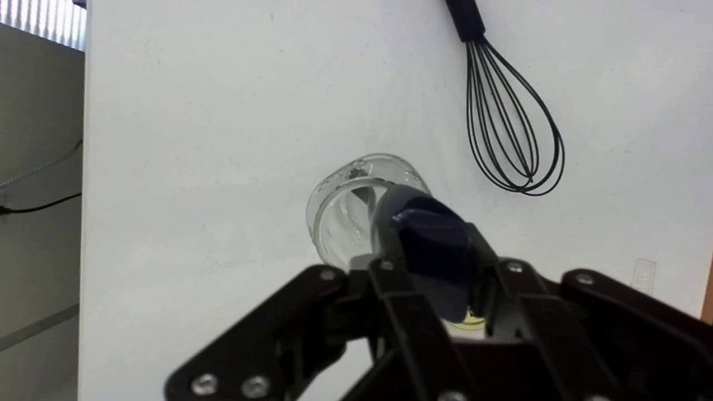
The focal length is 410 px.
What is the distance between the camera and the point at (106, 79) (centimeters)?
Approximately 42.5 centimeters.
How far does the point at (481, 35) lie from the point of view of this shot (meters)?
Approximately 0.366 meters.
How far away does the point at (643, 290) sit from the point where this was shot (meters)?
Approximately 0.370 meters.
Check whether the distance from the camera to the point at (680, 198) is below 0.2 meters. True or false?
False.
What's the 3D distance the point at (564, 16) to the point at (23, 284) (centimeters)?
Approximately 106.9 centimeters.
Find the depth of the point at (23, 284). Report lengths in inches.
Approximately 33.8 inches.
